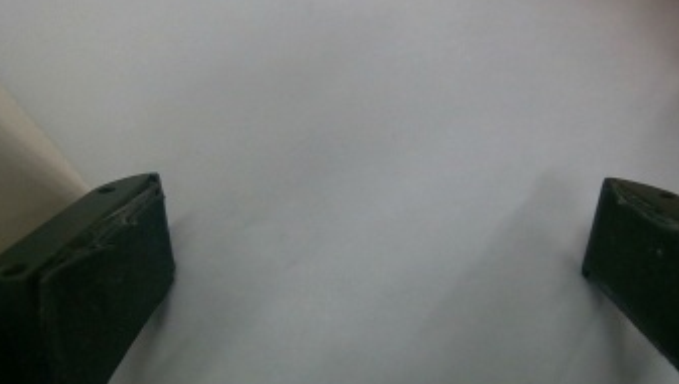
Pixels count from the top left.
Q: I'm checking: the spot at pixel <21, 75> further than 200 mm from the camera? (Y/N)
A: N
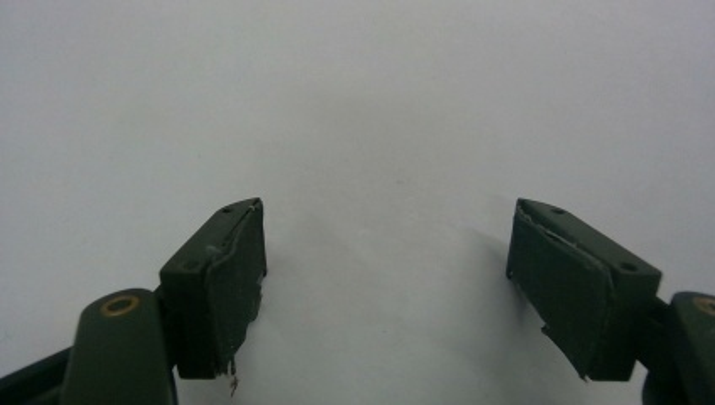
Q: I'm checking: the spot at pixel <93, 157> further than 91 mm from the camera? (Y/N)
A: Y
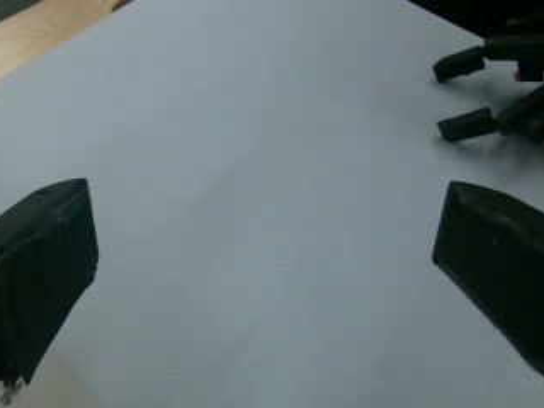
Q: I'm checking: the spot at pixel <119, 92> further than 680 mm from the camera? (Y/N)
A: N
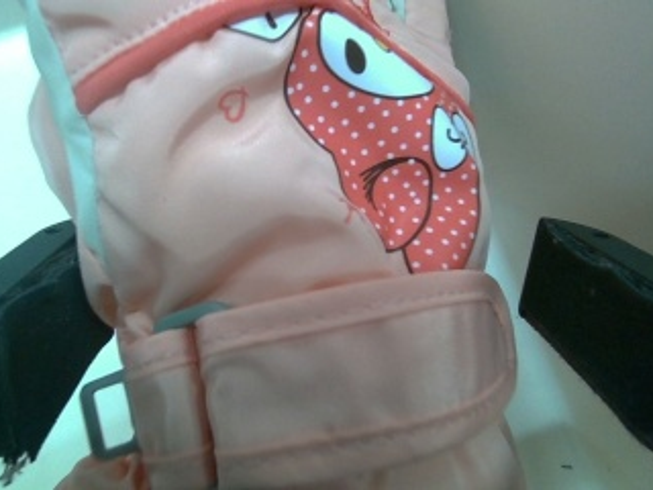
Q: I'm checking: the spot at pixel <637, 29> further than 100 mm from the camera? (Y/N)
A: Y
